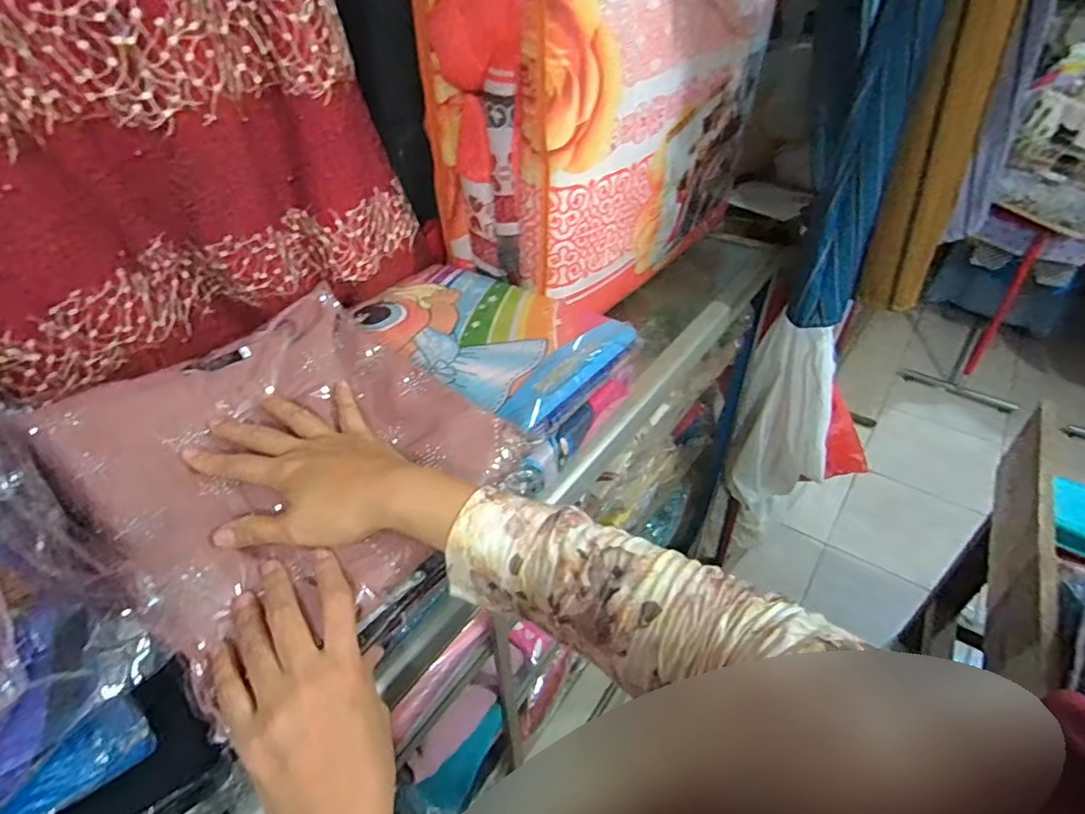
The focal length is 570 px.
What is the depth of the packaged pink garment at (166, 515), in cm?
42.7
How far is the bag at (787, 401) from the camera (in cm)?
110.0
